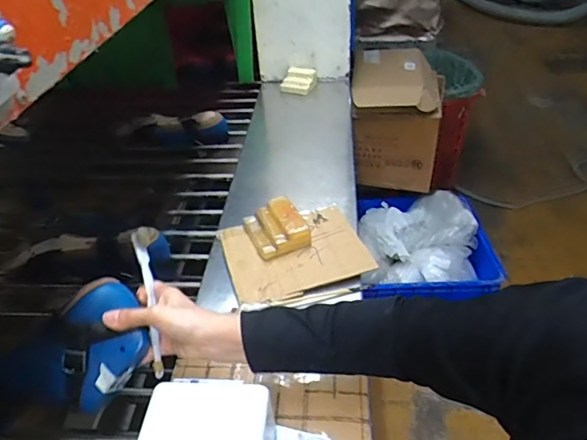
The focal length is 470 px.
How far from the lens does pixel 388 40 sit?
2.39 m

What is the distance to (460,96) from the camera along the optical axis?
1.76m

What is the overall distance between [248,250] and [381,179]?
914 millimetres

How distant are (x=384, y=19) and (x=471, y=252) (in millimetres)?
1381

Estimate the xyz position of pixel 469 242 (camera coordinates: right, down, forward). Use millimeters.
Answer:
(552, 69, 1481)

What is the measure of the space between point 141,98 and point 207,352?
1063mm

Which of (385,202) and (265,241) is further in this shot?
(385,202)

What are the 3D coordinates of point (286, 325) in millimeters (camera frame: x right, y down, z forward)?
(-7, 108, 485)

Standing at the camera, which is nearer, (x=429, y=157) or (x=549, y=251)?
(x=429, y=157)

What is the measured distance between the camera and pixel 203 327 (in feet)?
1.58

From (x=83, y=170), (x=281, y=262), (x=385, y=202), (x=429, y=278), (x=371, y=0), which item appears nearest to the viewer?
(x=281, y=262)

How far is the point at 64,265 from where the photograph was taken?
2.552ft

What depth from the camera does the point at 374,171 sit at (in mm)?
1539

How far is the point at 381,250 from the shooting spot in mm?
1447

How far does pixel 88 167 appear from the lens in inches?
42.62

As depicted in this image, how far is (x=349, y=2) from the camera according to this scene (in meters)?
1.18

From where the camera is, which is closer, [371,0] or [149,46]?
[149,46]

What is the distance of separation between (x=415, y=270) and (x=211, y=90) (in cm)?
81.0

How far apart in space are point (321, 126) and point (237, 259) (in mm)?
539

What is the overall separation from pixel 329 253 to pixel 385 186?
89.2 centimetres

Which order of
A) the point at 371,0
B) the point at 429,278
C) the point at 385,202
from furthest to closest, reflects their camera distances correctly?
1. the point at 371,0
2. the point at 385,202
3. the point at 429,278

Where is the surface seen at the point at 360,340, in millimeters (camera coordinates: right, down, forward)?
(67, 121, 473)

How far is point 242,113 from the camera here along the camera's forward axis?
129.5 cm
